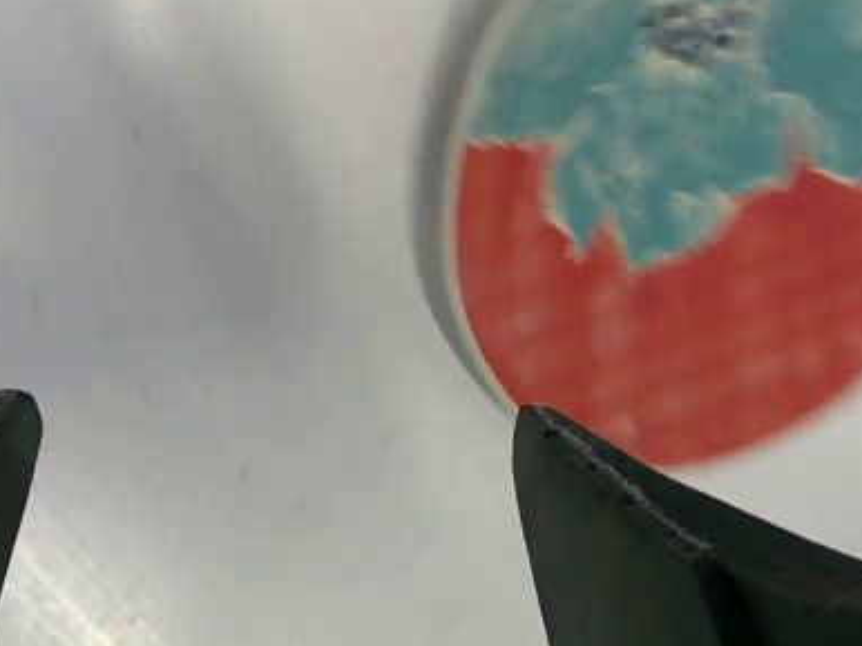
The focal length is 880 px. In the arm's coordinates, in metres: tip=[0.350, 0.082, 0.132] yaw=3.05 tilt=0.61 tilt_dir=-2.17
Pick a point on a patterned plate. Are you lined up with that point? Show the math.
Patterned plate: at (735, 117)
Going straight down, the gripper lands at: (157, 241)
Gap right in the image ≈ 0.186 m
Gap up in the image ≈ 0.031 m
Image right, in the arm's axes = (cos(yaw), sin(yaw)) = (cos(3.05), sin(3.05)) = (-0.996, 0.091)
Image up, in the arm's axes = (-sin(yaw), cos(yaw)) = (-0.091, -0.996)
Move = gap right × image right + gap up × image up = 0.186 × (-0.996, 0.091) + 0.031 × (-0.091, -0.996) = (-0.188, -0.014) m
Target = tip + move = (0.350, 0.082) + (-0.188, -0.014) = (0.162, 0.068) m
Length of the move = √((-0.188)² + (-0.014)²) = 0.189 m
Lined up (within 0.02 m)? 0.189 ≥ 0.02, so no
